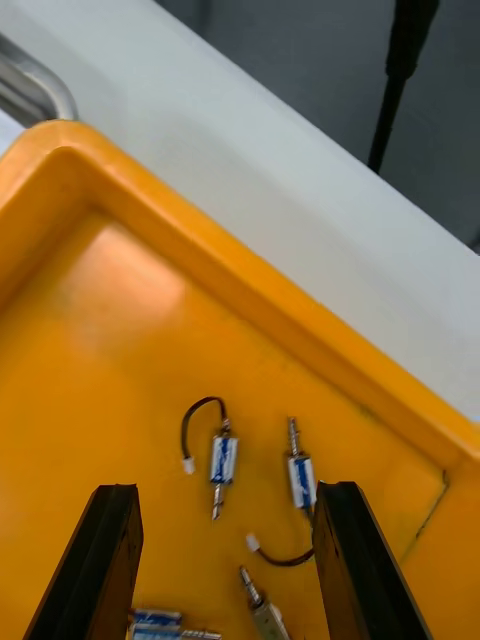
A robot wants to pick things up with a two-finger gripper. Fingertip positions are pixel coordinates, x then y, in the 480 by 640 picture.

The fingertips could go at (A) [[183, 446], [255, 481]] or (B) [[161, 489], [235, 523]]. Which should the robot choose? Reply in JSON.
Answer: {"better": "A", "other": "slips"}

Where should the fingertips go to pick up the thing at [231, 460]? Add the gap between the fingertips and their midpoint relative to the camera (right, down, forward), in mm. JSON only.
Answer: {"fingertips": [[192, 467], [250, 466]], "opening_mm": 37, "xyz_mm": [-5, 98, 244]}

